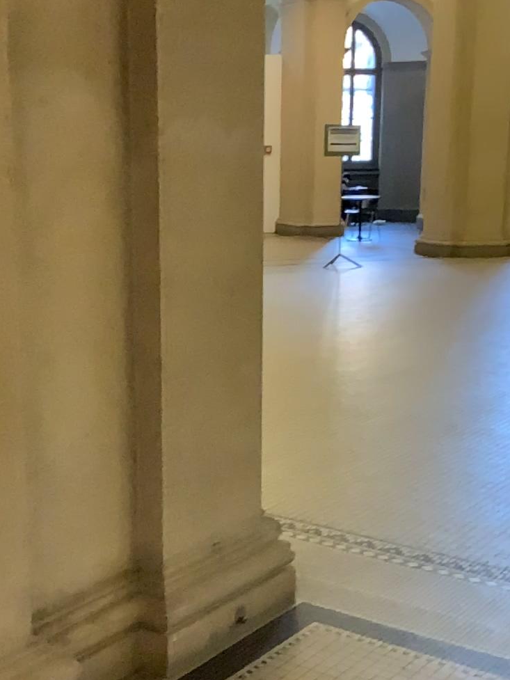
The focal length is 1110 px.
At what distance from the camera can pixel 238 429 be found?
12.0 feet

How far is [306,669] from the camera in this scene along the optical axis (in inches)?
131

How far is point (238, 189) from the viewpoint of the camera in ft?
11.4

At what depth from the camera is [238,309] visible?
3.58 metres

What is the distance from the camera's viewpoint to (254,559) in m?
3.69

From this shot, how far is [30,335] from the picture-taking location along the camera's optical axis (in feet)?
9.34

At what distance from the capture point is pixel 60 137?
2.92m

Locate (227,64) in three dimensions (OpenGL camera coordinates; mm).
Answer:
(-82, 833, -3394)

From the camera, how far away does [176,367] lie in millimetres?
3319

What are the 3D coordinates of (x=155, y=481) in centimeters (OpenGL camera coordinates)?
(-30, -42, -330)

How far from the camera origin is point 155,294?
10.5ft
